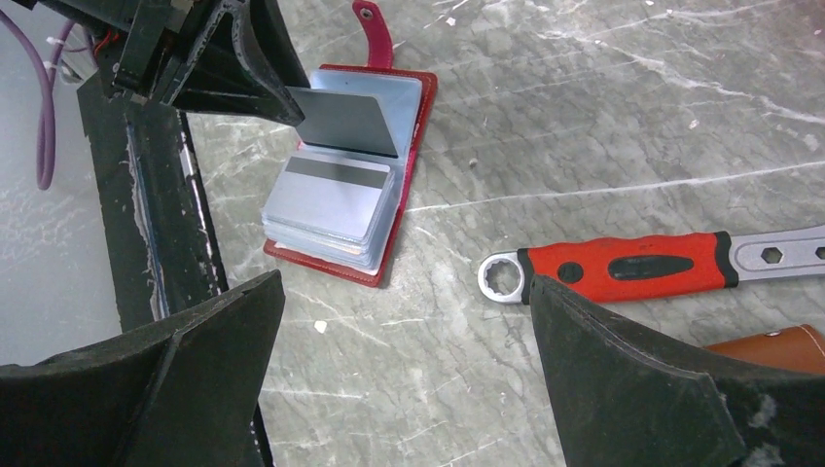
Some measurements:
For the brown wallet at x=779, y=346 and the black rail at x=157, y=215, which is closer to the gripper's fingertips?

the brown wallet

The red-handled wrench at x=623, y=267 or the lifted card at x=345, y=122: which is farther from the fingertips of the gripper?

the lifted card

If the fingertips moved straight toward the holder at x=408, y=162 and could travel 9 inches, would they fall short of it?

no

